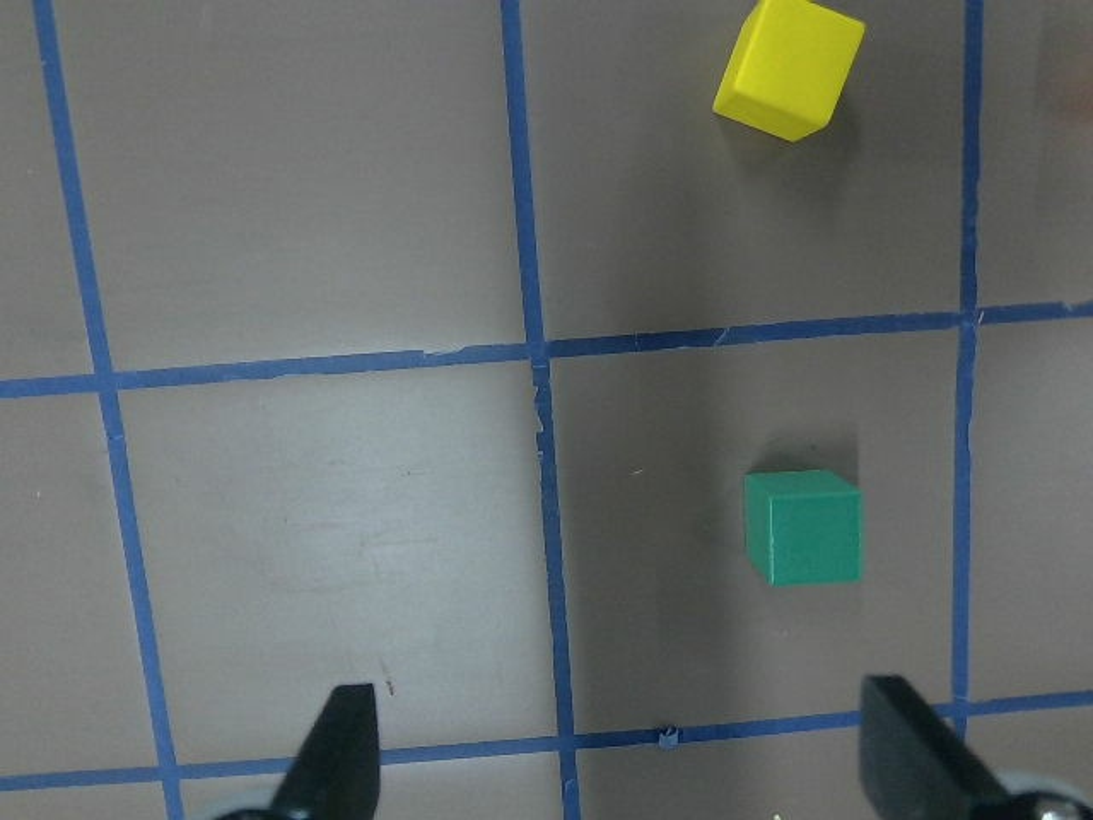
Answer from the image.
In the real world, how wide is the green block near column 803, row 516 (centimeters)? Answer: 6.0 centimeters
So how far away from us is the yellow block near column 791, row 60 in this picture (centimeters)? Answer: 37.3 centimeters
